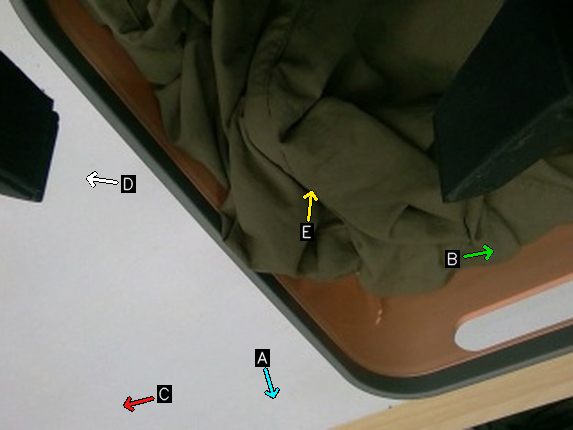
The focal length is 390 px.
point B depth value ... 7.4 inches
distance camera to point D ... 10.3 inches
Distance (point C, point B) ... 14.6 inches
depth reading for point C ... 15.2 inches
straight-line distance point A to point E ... 10.7 inches
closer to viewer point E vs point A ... Point E
